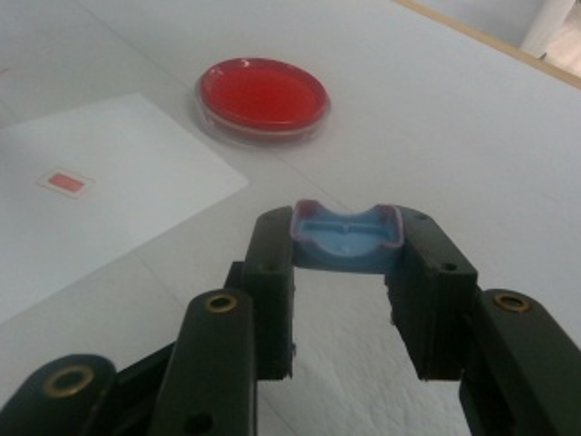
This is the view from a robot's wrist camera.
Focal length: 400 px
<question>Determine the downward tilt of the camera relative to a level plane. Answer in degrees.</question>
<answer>approximately 47 degrees</answer>
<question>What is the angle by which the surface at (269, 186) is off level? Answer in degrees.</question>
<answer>approximately 0 degrees</answer>
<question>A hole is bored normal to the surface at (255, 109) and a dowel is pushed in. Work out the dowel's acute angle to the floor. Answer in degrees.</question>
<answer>approximately 85 degrees</answer>
